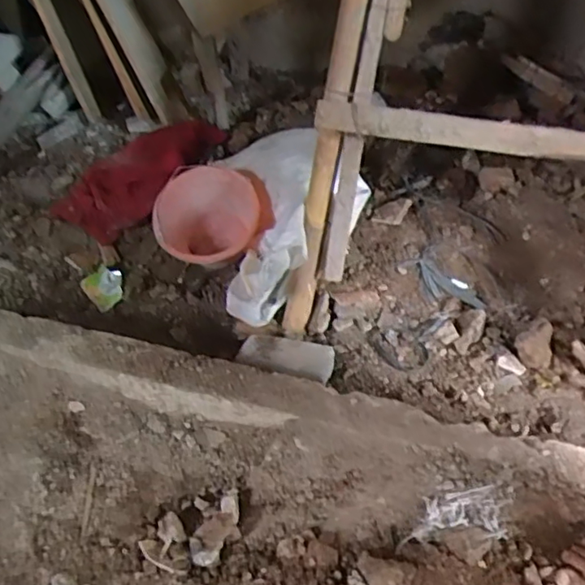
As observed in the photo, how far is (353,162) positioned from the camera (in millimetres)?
1126

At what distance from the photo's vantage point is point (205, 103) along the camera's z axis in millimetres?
1778

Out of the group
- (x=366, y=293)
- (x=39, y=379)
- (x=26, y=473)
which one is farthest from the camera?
(x=366, y=293)

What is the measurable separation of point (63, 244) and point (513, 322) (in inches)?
40.81

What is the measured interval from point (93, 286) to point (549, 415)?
0.99 m

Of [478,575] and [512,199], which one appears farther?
[512,199]

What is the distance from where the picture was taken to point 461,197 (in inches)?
54.92

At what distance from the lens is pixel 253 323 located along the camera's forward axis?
4.092ft

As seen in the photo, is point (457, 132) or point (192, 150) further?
point (192, 150)

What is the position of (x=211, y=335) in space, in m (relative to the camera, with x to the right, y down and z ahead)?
(-0.179, 0.095, 1.287)

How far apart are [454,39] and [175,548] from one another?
1471 millimetres

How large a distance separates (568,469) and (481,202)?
691 millimetres

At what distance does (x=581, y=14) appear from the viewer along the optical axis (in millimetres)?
1622

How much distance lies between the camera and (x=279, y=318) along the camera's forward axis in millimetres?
1290

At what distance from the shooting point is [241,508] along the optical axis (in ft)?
3.01

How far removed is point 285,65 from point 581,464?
1.74 metres

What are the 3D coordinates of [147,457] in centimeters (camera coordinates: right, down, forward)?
(-24.8, 28.3, 99.2)

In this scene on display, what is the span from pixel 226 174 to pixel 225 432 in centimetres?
56.0

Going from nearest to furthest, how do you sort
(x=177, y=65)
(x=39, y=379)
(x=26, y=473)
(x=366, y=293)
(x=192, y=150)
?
1. (x=26, y=473)
2. (x=39, y=379)
3. (x=366, y=293)
4. (x=192, y=150)
5. (x=177, y=65)

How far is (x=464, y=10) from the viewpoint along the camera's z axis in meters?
1.58

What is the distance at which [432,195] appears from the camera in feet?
4.63

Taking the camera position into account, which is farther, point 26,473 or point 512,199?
point 512,199

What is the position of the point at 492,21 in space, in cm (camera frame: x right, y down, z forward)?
(55.9, -75.7, 162.1)
